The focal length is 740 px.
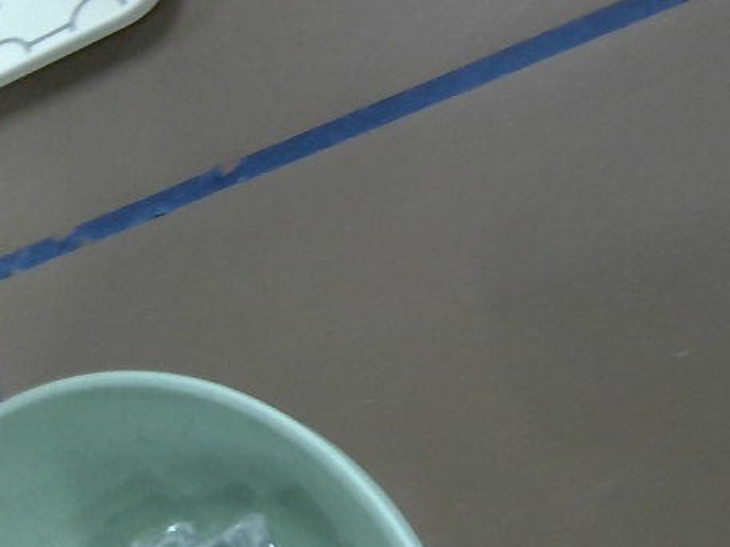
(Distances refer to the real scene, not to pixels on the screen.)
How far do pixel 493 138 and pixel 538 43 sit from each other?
4.0 cm

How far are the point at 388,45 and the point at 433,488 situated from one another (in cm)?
17.4

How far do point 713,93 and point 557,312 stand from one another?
96 millimetres

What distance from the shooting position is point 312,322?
0.294 meters

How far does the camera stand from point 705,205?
258 mm

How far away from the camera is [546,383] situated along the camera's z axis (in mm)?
267

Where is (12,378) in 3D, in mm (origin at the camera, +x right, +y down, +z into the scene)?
(-154, 46, 329)

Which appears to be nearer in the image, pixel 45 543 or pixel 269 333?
pixel 45 543

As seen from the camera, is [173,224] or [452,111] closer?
[452,111]

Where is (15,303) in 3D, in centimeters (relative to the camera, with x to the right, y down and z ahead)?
(-15.4, 1.3, 33.3)

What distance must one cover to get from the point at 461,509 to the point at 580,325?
81mm

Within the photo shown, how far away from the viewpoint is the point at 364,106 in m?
0.298

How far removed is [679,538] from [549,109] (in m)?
0.161

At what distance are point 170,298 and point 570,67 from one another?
18.4 centimetres

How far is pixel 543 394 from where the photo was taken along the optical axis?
0.875 ft

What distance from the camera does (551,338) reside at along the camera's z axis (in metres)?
0.268

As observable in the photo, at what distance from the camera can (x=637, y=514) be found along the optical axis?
0.253m

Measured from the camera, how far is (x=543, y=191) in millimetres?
275

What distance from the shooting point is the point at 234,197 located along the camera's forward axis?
30.9cm

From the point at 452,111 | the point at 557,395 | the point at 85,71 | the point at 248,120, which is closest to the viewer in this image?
the point at 557,395

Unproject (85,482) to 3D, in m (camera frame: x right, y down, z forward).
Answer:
(-0.077, 0.058, 0.206)

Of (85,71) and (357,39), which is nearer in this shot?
(357,39)

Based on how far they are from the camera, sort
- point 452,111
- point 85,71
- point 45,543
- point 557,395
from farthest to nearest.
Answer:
point 85,71 > point 452,111 > point 557,395 > point 45,543
